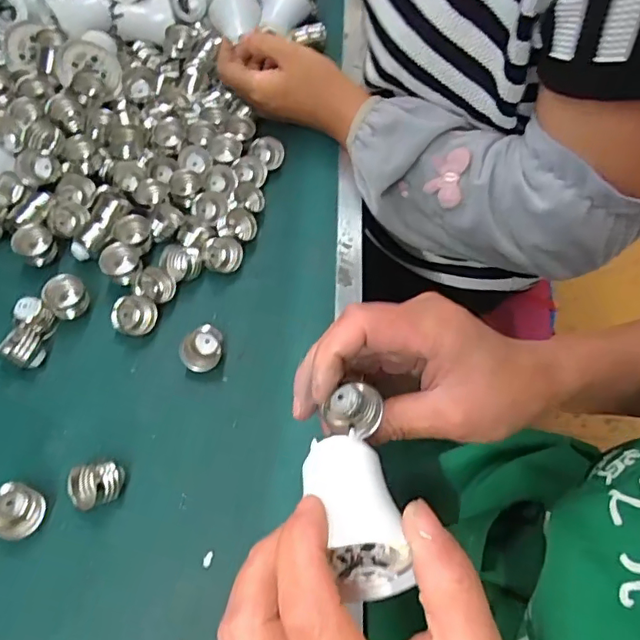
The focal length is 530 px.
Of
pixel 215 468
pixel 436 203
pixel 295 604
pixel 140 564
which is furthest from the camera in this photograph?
pixel 436 203

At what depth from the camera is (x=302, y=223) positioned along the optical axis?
0.445 m

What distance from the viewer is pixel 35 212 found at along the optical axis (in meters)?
0.404

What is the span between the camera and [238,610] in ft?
0.570

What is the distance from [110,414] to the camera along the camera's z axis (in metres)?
0.348

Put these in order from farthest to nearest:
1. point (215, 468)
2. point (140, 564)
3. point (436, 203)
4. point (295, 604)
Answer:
point (436, 203), point (215, 468), point (140, 564), point (295, 604)

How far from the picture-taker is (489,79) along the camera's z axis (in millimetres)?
367

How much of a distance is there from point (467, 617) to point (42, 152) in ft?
1.371

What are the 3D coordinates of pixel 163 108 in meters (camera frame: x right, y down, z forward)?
(-0.137, -0.186, 0.468)

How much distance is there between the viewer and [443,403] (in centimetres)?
24.1

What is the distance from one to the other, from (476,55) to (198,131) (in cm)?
23.3

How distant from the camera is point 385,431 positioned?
251 mm

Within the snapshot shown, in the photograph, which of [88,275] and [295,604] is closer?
[295,604]

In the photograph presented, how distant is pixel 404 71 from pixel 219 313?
0.234 m

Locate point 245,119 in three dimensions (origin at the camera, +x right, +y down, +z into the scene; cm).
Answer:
(-6.5, -17.5, 46.6)

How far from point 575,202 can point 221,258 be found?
0.827 ft

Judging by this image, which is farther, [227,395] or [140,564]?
[227,395]

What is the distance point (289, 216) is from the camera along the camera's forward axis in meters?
0.444

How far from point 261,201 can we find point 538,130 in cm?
21.0

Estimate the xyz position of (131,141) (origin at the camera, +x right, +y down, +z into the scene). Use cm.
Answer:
(-15.1, -14.3, 42.7)

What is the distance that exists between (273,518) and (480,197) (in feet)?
0.861

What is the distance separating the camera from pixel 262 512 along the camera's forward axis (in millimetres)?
326
